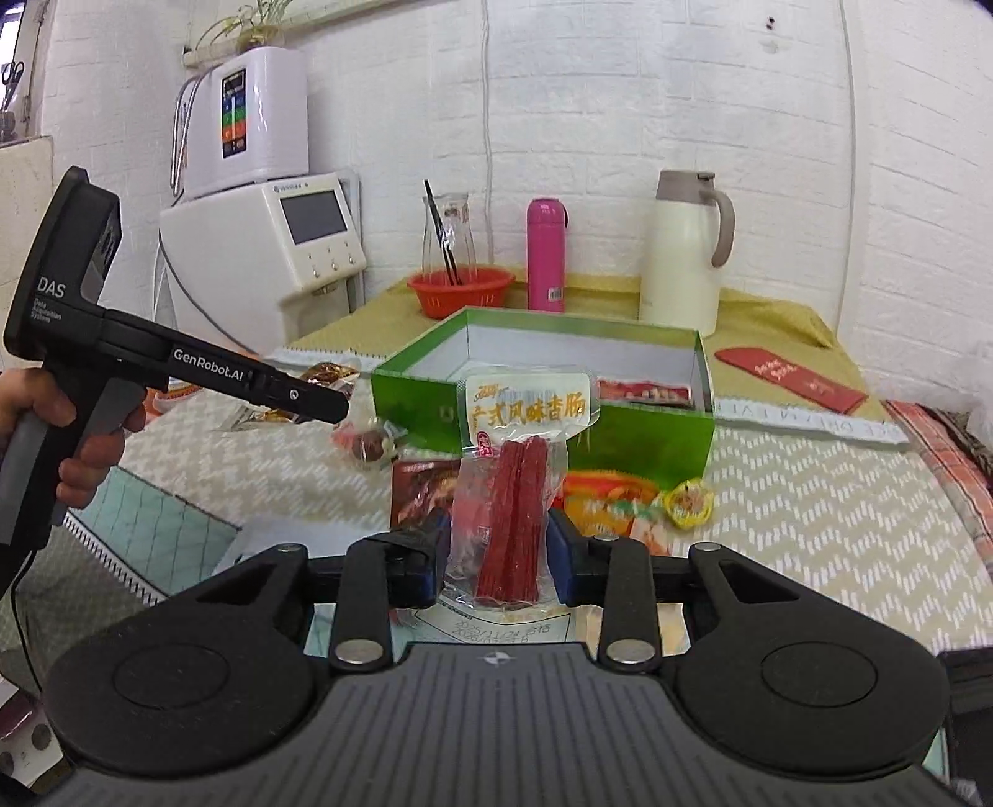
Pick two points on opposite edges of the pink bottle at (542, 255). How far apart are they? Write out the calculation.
Actual span ≈ 6.2 cm
Endpoints: (527, 255), (565, 255)
Span in pixels = 565 − 527 = 38 px
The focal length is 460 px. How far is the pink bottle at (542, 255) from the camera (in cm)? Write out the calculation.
Depth = focal length × actual span ÷ span in pixels = 460 × 6.2 ÷ 38 = 75.1 cm
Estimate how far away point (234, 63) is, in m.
0.595
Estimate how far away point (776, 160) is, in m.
0.594
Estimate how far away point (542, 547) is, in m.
0.137
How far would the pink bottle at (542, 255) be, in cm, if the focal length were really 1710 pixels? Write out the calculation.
Depth = focal length × actual span ÷ span in pixels = 1710 × 6.2 ÷ 38 = 279.0 cm
